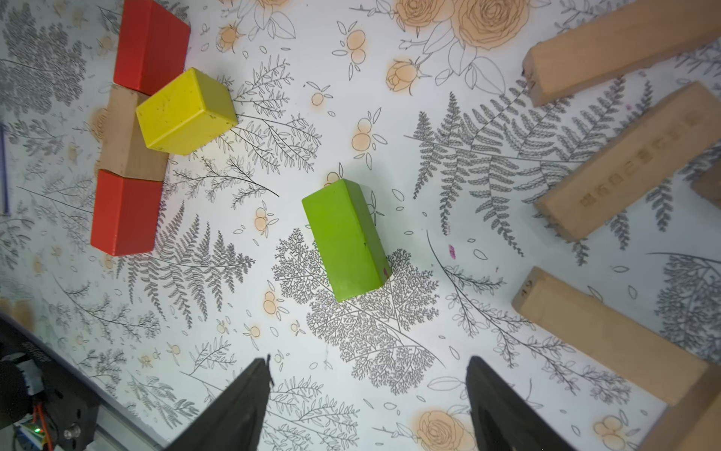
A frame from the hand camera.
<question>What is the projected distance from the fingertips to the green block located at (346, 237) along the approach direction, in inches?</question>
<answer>Estimated 2.5 in.</answer>
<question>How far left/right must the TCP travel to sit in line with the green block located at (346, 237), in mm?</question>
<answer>From here, 11 mm to the left.</answer>
